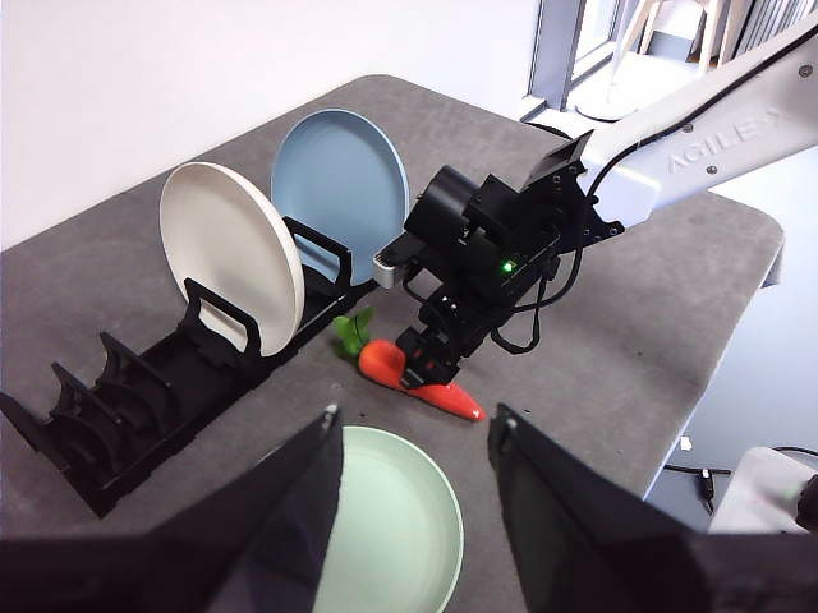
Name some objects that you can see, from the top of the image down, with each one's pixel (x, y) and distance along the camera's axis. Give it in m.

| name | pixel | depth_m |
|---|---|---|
| blue plate | [335, 173] | 0.697 |
| white plate | [219, 231] | 0.609 |
| red toy carrot | [380, 360] | 0.590 |
| black dish rack | [105, 438] | 0.533 |
| light green plate | [398, 534] | 0.495 |

